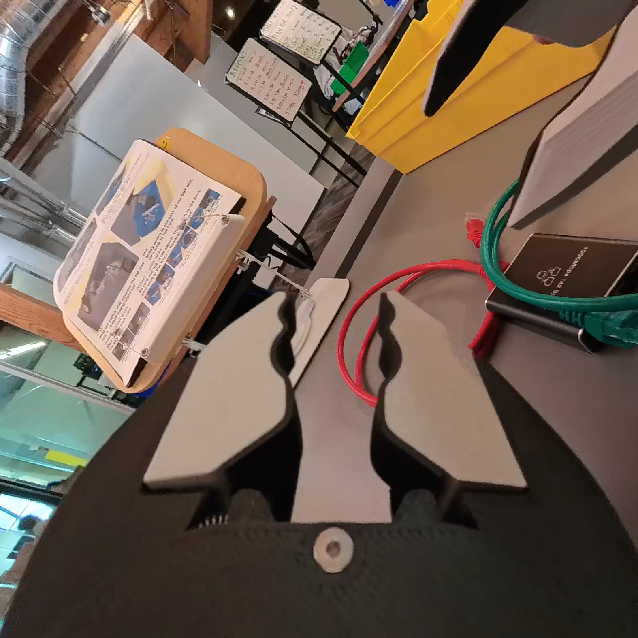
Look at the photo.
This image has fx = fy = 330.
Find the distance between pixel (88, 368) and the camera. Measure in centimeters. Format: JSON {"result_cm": 449.1}
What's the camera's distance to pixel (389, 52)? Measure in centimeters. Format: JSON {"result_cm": 204.9}
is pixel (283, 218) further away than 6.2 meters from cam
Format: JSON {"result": false}
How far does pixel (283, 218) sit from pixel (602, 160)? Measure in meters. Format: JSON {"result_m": 4.895}
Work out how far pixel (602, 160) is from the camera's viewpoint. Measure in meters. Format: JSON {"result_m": 0.081}
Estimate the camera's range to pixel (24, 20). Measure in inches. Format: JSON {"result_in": 95.1}
